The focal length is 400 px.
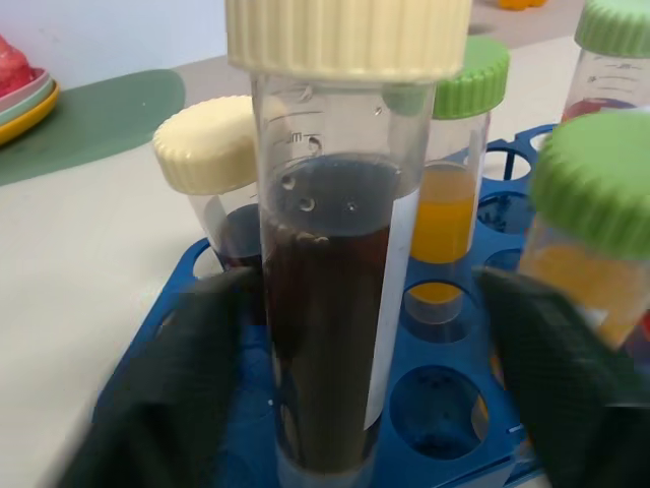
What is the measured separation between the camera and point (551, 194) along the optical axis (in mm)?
74

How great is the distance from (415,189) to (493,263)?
99mm

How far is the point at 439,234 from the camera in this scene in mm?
151

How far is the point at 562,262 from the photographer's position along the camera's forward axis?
7.9 cm

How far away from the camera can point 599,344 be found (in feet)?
0.222

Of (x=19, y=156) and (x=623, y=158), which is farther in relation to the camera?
(x=19, y=156)

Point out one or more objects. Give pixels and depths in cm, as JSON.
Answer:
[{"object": "dark-filled tube", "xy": [331, 306], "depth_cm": 7.3}]

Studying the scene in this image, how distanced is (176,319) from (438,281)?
0.103m

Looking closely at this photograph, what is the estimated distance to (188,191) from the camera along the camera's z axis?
0.109 meters

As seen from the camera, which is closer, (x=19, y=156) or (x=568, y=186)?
(x=568, y=186)

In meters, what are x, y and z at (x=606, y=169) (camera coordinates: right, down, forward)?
(0.050, -0.013, 0.070)

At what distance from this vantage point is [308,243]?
0.069m

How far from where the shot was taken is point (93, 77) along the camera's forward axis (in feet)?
1.623

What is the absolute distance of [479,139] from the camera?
0.125m

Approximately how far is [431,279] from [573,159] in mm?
84

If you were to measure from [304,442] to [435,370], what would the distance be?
0.052m

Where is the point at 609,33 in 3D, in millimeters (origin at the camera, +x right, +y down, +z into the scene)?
(86, -64, 120)

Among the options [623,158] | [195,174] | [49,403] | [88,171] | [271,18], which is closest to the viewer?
[271,18]
